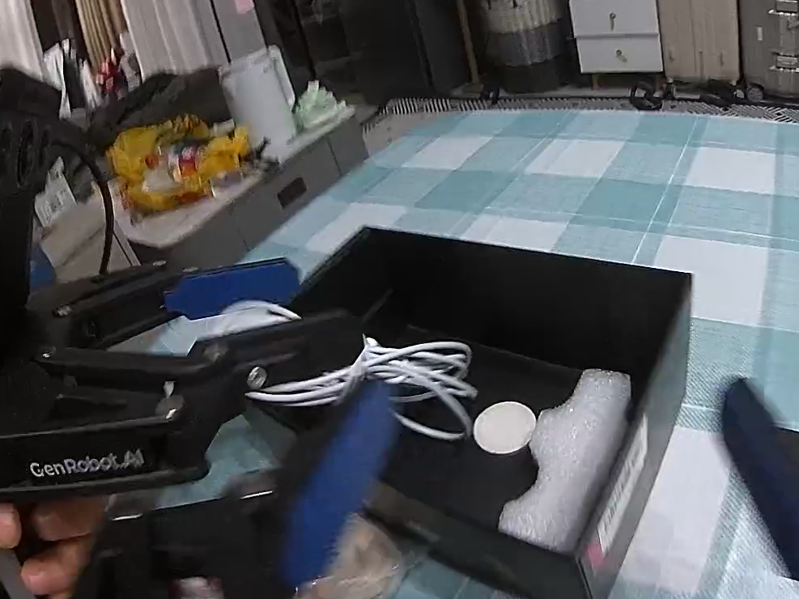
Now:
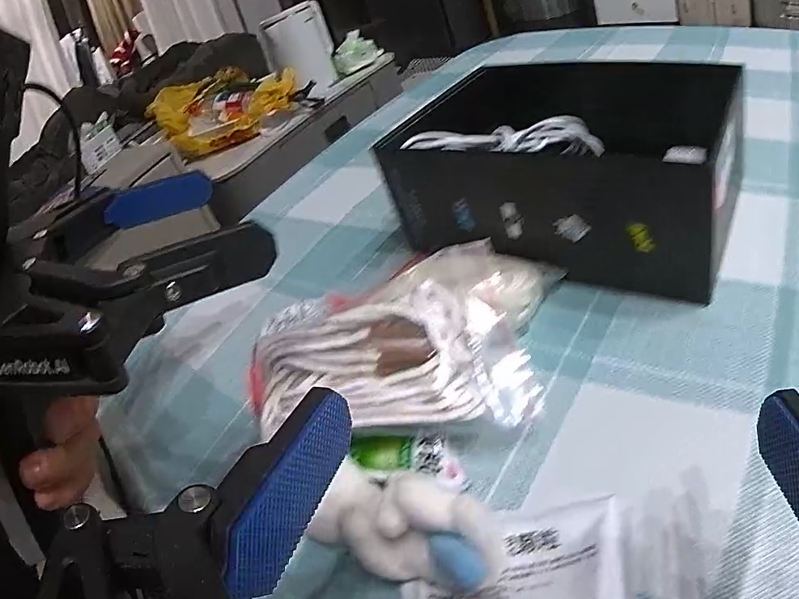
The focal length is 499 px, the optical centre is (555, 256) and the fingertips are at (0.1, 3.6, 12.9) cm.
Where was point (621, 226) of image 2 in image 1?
[478, 553]
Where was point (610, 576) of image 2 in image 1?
out of view
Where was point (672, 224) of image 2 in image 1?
[534, 573]
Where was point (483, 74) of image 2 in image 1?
[365, 240]
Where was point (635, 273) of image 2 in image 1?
[503, 578]
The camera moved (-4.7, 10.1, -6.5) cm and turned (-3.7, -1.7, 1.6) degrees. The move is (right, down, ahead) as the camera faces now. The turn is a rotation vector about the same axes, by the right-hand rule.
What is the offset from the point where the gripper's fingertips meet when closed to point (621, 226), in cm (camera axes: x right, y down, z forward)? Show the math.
In image 1: (478, 553)
Lens distortion: too large to triangulate
Estimated depth ≈ 21.1 cm
Right of the camera = (x − centre x) × depth / focal length = (621 − 555) × 21.1 / 499 = 2.8 cm
Down from the camera = (y − centre y) × depth / focal length = (226 − 256) × 21.1 / 499 = -1.3 cm
From the fingertips = (right, down, depth) − fingertips = (2.8, -1.3, 21.1) − (0.1, 3.6, 12.9) = (2.7, -4.9, 8.2) cm
Between the fingers? no
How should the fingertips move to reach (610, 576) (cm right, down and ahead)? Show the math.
In image 1: out of view, so can't triangulate
Estimated depth ≈ 12.5 cm
Right of the camera ≈ 1.6 cm
Down from the camera ≈ 9.5 cm
From the fingertips = (right, down, depth) − fingertips = (1.6, 9.5, 12.5) − (0.1, 3.6, 12.9) = (1.5, 5.9, -0.4) cm
Between the fingers? no
